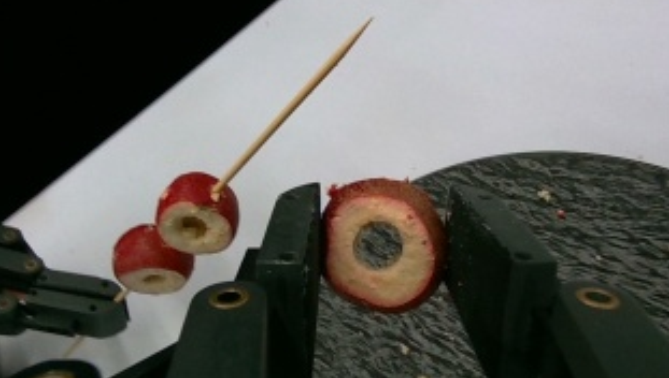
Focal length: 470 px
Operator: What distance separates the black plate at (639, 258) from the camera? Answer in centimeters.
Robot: roughly 16.6 centimetres
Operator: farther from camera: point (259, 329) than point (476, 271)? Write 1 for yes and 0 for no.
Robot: 0
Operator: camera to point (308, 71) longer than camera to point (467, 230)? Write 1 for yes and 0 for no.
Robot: 1
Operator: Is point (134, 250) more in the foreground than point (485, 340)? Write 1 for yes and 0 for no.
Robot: 0
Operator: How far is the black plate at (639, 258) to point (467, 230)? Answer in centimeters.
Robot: roughly 11.8 centimetres
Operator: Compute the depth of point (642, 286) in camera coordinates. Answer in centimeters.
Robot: roughly 16.1 centimetres
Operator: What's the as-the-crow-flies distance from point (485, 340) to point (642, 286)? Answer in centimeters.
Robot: roughly 11.7 centimetres
